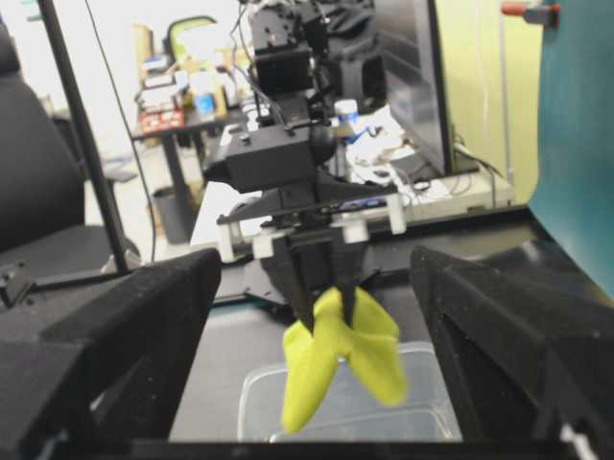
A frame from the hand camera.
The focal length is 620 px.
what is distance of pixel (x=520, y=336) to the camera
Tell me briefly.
The depth of pixel (x=520, y=336) is 10.0 cm.
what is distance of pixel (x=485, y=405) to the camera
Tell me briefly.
The depth of pixel (x=485, y=405) is 11.9 cm.
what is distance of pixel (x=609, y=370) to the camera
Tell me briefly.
The depth of pixel (x=609, y=370) is 7.9 cm.
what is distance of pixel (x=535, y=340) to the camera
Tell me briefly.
The depth of pixel (x=535, y=340) is 9.4 cm.
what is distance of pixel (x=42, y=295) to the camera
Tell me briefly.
The depth of pixel (x=42, y=295) is 92.8 cm.
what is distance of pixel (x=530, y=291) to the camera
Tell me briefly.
The depth of pixel (x=530, y=291) is 10.9 cm.
